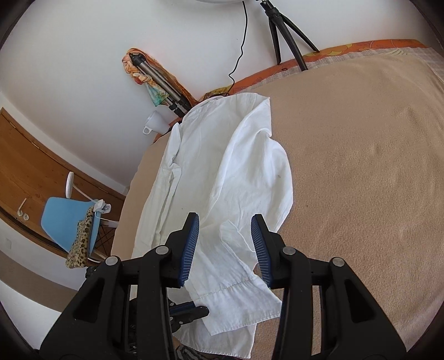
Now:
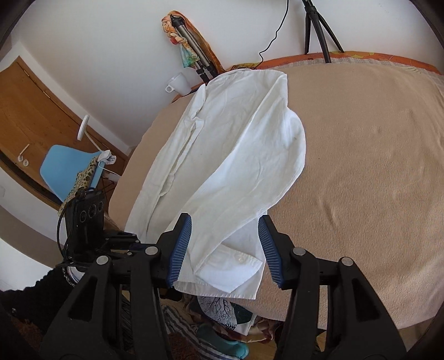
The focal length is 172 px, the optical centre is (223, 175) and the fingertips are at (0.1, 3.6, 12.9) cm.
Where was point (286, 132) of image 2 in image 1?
[268, 168]
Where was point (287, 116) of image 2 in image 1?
[268, 148]
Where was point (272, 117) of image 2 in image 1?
[252, 152]
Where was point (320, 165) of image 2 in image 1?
[309, 215]
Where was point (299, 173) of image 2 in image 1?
[280, 224]
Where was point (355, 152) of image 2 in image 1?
[351, 189]
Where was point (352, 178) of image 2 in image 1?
[349, 225]
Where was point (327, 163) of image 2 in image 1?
[318, 211]
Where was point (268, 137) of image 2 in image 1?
[248, 175]
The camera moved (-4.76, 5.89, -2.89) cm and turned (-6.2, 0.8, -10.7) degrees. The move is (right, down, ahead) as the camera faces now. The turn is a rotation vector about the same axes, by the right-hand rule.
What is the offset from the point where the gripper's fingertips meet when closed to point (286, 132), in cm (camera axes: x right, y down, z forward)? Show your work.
Match in image 1: (268, 168)
Lens distortion: too large to triangulate
Depth: about 25.8 cm
Right of the camera: about 10.1 cm
Down from the camera: about -6.9 cm
From the fingertips = (right, down, depth) - fingertips = (10.1, -6.9, 25.8) - (0.1, 3.6, 12.9) = (10.0, -10.5, 12.9) cm
Between the fingers? no
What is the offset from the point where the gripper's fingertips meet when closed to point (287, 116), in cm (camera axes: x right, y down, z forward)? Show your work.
Match in image 1: (268, 148)
Lens distortion: too large to triangulate
Depth: about 25.9 cm
Right of the camera: about 10.6 cm
Down from the camera: about -9.7 cm
From the fingertips = (right, down, depth) - fingertips = (10.6, -9.7, 25.9) - (0.1, 3.6, 12.9) = (10.5, -13.3, 13.0) cm
Between the fingers? no
